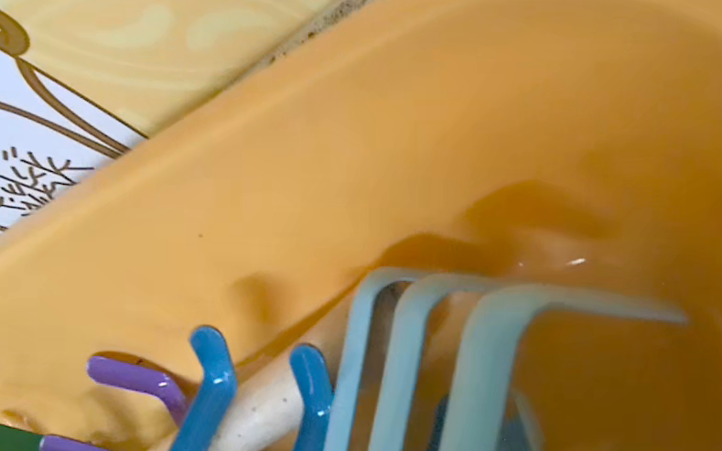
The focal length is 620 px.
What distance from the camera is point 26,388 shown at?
0.682 feet

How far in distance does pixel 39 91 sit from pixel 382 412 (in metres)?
0.208

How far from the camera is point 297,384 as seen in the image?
0.440ft

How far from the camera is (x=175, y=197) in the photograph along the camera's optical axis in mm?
142

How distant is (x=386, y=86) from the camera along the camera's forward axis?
11.5 centimetres

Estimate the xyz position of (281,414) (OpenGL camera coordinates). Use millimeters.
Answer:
(-19, -44, -147)

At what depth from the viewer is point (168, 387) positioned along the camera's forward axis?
192mm

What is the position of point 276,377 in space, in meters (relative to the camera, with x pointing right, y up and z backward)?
(-0.020, -0.035, -0.148)

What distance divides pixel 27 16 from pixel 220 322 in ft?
0.416

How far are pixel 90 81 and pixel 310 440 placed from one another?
182mm

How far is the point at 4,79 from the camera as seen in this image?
24.2 centimetres

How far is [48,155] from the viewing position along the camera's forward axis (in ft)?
0.904

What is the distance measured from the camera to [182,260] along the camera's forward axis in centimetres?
15.9

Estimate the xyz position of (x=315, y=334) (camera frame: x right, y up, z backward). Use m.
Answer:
(-0.011, -0.027, -0.156)

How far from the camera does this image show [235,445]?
149mm
